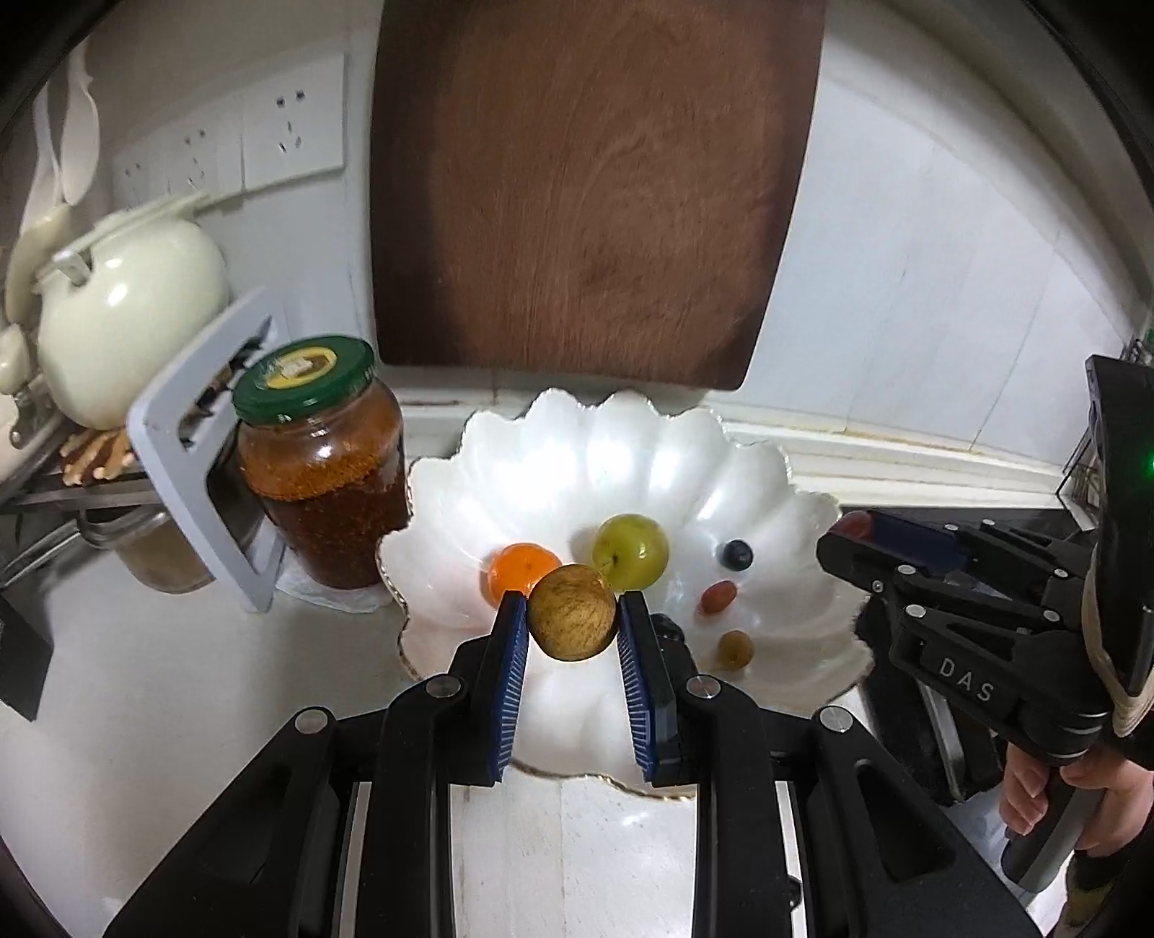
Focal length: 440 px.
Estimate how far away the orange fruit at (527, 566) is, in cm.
25.3
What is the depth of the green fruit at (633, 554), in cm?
27.1
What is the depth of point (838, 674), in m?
0.188
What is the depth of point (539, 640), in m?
0.111
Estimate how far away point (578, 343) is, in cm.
28.9
